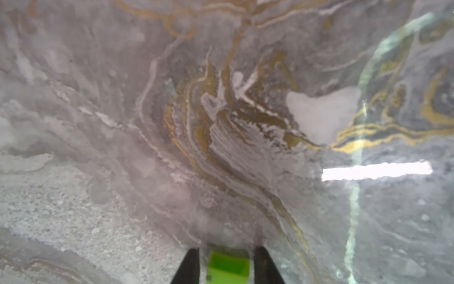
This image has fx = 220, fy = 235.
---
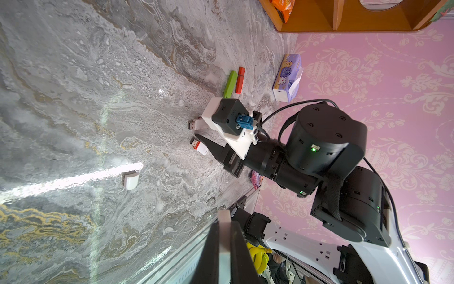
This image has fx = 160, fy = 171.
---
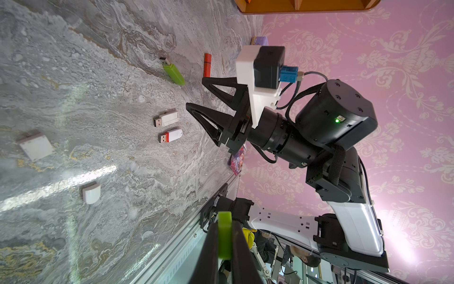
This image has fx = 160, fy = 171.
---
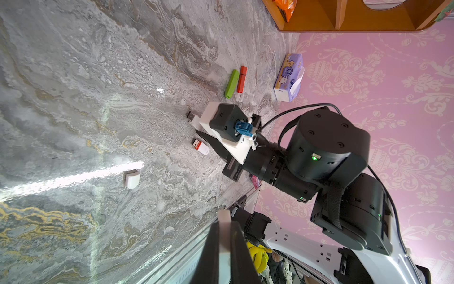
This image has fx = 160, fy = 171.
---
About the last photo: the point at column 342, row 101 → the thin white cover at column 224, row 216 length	75.7 cm.
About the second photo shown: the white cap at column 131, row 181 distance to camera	21.3 cm.
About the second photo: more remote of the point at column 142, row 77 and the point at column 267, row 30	The point at column 267, row 30.
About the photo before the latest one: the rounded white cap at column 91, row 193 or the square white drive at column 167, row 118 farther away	The square white drive.
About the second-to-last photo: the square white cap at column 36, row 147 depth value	13.7 cm.
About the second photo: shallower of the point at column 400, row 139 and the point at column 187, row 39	The point at column 187, row 39.
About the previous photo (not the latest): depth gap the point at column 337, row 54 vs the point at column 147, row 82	39.7 cm.
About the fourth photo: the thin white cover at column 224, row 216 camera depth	10.0 cm.
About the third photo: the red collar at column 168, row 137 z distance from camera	28.4 cm.
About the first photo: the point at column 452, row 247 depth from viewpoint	8.2 cm.
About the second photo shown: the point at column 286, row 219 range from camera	81.3 cm.
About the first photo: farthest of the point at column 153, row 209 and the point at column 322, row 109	The point at column 153, row 209.
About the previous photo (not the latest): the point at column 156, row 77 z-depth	24.1 cm.
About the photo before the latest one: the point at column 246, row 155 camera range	85.8 cm.
